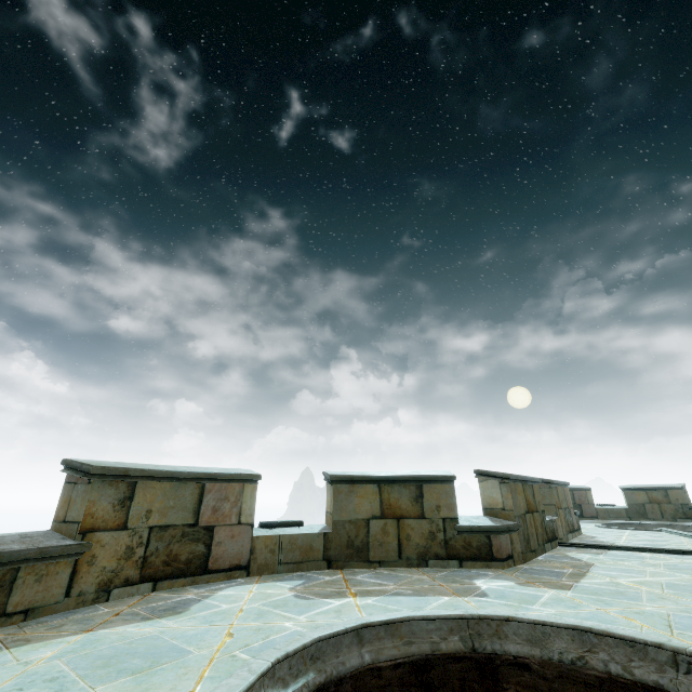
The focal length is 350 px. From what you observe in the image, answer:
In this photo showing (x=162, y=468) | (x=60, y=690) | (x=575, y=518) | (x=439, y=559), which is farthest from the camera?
(x=575, y=518)

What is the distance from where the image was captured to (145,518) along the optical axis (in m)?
4.45

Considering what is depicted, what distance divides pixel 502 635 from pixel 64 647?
3682mm

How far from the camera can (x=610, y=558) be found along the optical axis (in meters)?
6.46

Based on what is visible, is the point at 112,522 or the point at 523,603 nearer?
the point at 523,603

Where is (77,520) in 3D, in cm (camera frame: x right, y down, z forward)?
(-305, 198, 392)

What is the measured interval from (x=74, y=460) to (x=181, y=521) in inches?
61.6

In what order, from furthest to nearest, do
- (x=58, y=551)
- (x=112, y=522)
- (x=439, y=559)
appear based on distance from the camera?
(x=439, y=559) → (x=112, y=522) → (x=58, y=551)

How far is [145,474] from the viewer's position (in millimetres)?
4504

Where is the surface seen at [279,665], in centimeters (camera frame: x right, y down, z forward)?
(-46, 223, 241)

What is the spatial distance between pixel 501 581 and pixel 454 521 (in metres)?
1.19

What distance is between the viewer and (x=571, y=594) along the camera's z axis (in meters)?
4.13

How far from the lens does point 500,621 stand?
10.5ft

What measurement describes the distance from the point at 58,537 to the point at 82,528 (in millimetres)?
247

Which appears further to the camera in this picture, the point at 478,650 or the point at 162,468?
the point at 162,468

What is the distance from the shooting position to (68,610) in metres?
3.63

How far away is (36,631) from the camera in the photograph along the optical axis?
10.0 ft

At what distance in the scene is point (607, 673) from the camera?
2.70 metres

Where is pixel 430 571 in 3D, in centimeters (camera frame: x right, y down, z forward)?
(133, 354, 544)

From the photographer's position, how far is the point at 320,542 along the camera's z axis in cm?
570

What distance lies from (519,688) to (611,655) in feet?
2.64

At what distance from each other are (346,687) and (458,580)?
2719 millimetres

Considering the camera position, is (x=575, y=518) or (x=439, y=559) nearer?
(x=439, y=559)
